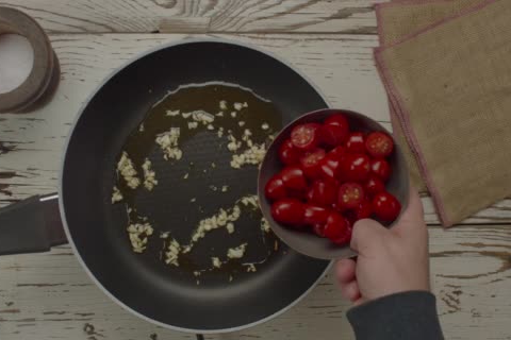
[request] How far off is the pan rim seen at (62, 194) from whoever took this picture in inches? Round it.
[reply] 28 in
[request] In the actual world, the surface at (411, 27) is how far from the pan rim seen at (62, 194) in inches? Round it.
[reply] 16 in
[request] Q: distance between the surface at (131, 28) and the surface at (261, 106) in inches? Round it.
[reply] 6 in
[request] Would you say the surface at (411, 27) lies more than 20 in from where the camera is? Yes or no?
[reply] Yes
